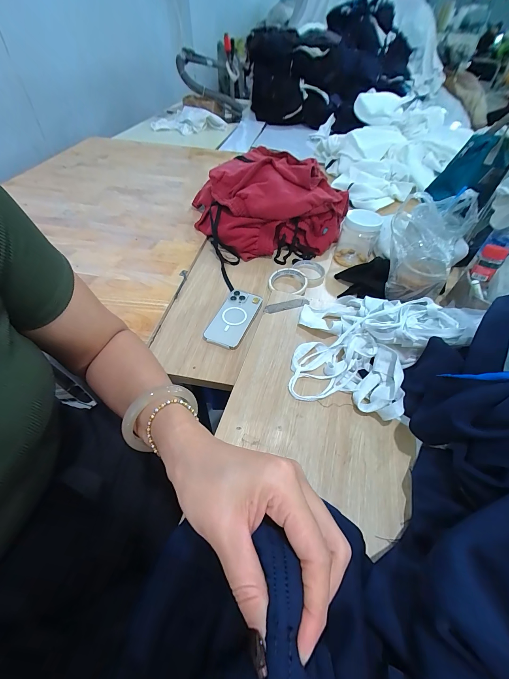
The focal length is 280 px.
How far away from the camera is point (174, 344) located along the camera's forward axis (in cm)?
58.0

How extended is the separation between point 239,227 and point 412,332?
0.493m

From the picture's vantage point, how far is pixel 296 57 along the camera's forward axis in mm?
1283

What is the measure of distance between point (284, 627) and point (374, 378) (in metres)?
0.373

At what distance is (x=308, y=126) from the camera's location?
1513 millimetres

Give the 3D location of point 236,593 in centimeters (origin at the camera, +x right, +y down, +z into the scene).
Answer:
(-0.9, 13.4, 14.6)

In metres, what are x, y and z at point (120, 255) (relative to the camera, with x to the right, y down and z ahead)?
(-0.360, -0.226, 0.742)

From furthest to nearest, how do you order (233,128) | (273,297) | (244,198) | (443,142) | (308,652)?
(233,128) > (443,142) > (244,198) > (273,297) > (308,652)

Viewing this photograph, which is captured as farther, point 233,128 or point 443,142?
point 233,128

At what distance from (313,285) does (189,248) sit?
0.353 meters

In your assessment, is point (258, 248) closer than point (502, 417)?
No

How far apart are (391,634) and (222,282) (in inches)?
24.88

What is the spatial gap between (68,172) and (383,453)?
1.366 meters

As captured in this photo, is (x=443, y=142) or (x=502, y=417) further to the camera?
(x=443, y=142)

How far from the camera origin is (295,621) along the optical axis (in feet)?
0.440

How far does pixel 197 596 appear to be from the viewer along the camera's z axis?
0.843 feet

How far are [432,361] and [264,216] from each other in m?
0.533

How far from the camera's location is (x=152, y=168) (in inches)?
43.38

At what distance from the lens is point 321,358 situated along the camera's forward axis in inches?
19.67

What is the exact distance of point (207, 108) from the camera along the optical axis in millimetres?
1427

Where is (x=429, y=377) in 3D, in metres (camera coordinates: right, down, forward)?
(0.252, 0.054, 0.398)

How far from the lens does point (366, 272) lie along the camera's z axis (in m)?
0.695

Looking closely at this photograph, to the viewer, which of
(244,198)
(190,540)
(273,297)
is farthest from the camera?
(244,198)
